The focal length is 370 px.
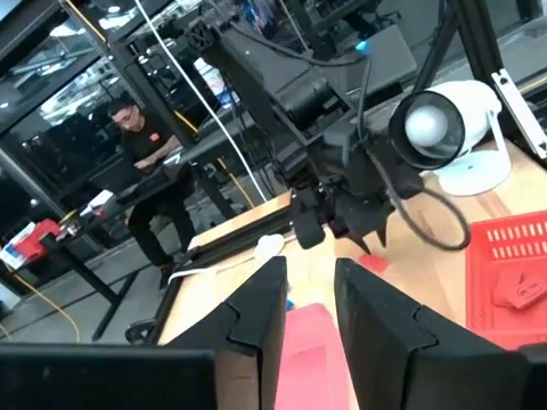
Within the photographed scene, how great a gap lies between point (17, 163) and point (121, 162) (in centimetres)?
199.2

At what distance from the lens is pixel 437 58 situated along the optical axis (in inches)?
23.43

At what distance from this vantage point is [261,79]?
473 mm

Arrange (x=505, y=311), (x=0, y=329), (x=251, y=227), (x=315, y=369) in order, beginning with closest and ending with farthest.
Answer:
(x=505, y=311) < (x=315, y=369) < (x=251, y=227) < (x=0, y=329)

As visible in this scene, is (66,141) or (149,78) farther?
(66,141)

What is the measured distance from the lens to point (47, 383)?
36 mm

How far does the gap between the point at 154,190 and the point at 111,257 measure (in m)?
2.54

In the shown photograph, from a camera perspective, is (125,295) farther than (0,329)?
No

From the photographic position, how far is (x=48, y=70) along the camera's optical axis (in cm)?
352.4

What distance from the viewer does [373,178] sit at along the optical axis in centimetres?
42.4

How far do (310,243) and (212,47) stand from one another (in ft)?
1.03

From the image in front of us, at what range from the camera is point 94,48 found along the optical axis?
344.6 centimetres

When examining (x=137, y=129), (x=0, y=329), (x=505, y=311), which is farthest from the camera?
(x=0, y=329)

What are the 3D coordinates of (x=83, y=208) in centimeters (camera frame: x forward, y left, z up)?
(285.8, 147.5, -3.1)

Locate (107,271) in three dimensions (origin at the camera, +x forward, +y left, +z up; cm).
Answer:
(400.6, 181.0, -72.8)

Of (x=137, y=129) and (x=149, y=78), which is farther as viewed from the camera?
(x=137, y=129)

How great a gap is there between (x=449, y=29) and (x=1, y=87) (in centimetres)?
425.1

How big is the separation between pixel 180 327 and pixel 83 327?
2.96 metres

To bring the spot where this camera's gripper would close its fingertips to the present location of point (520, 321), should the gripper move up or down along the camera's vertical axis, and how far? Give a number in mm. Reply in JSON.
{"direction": "down", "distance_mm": 102}

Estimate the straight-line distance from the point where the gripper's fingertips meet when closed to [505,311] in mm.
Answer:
389

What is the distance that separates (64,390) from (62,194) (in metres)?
4.47

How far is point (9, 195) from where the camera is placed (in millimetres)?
3895

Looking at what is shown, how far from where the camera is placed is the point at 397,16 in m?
3.23

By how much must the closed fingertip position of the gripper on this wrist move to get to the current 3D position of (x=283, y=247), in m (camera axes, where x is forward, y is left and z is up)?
(0.642, -0.009, -0.067)

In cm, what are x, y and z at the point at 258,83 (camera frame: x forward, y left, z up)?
(48.6, 2.0, 15.9)

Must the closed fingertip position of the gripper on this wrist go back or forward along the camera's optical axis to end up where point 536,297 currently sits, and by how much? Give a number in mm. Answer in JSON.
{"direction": "forward", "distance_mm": 274}

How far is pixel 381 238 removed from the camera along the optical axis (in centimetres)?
54.8
